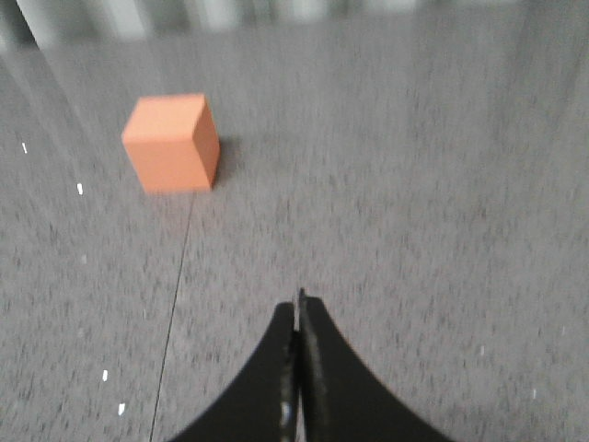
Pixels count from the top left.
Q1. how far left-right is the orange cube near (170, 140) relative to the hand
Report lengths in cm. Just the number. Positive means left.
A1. 10

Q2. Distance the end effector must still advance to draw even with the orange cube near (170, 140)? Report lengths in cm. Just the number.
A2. 26

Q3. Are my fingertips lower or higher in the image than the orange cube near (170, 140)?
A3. lower

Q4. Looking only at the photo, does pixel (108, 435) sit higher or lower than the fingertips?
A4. lower

